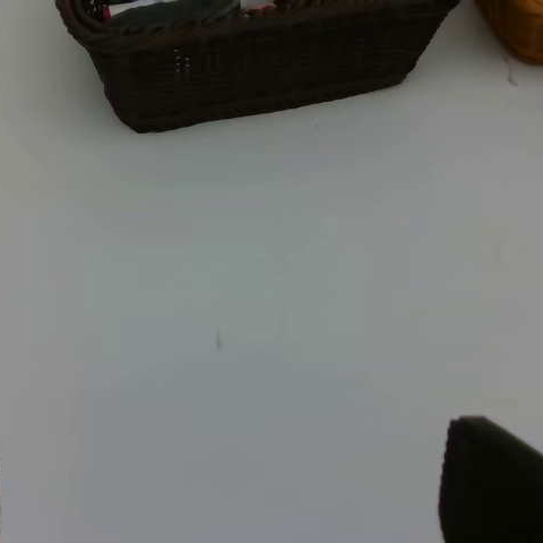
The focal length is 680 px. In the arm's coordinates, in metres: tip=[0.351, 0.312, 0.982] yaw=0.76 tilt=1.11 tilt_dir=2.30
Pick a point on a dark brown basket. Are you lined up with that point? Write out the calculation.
Dark brown basket: pixel (260, 67)
Spot straight below the gripper: below the image
Offset right in the image ≈ 0.054 m
Offset up in the image ≈ 0.364 m
Image right, in the arm's axes = (cos(yaw), sin(yaw)) = (cos(0.76), sin(0.76)) = (0.725, 0.689)
Image up, in the arm's axes = (-sin(yaw), cos(yaw)) = (-0.689, 0.725)
Move = offset right × image right + offset up × image up = 0.054 × (0.725, 0.689) + 0.364 × (-0.689, 0.725) = (-0.212, 0.301) m
Goal = tip + move = (0.351, 0.312) + (-0.212, 0.301) = (0.139, 0.613) m
Length of the move = √((-0.212)² + 0.301²) = 0.368 m
Lined up (within 0.02 m)? 0.368 ≥ 0.02, so no
